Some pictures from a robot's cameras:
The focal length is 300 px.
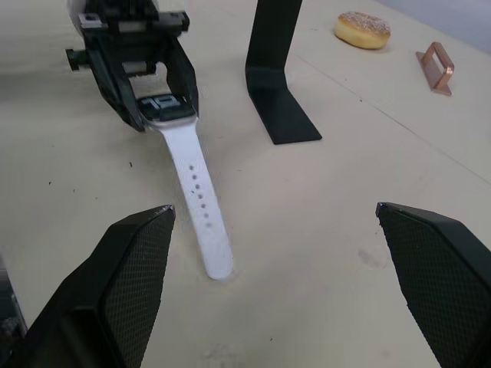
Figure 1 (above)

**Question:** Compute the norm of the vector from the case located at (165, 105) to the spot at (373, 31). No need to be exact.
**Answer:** Approximately 17 inches.

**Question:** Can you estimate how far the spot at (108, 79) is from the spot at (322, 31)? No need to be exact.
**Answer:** Approximately 17 inches.

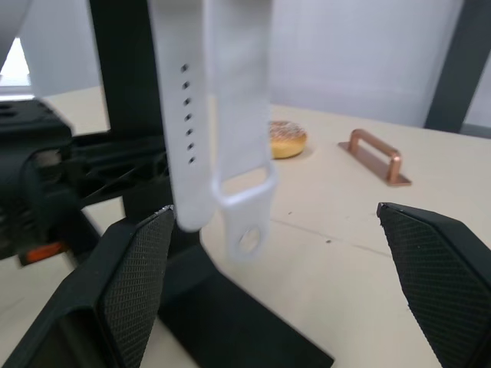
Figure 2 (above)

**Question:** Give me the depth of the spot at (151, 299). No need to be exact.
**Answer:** Approximately 3 inches.

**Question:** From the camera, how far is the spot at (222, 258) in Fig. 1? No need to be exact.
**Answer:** Approximately 8 inches.

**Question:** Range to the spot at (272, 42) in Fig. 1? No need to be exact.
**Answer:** Approximately 13 inches.

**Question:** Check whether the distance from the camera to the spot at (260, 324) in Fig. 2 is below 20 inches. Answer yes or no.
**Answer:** Yes.

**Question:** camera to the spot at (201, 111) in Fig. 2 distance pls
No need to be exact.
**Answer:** Approximately 4 inches.

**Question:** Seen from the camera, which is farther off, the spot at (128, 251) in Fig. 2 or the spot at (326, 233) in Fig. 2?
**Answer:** The spot at (326, 233) in Fig. 2.

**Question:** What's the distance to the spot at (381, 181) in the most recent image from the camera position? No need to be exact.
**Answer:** Approximately 14 inches.

